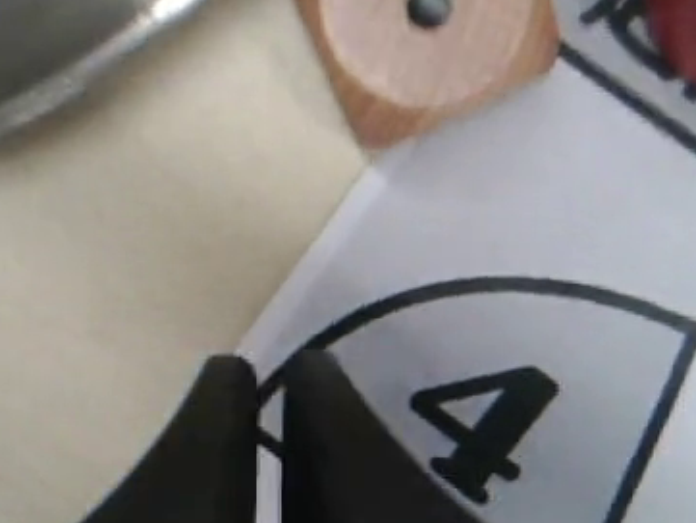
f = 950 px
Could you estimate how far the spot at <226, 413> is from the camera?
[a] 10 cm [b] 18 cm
[a]
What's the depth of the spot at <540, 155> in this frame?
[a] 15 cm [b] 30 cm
[a]
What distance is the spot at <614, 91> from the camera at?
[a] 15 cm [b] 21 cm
[a]
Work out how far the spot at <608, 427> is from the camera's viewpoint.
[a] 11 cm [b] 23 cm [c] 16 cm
[c]
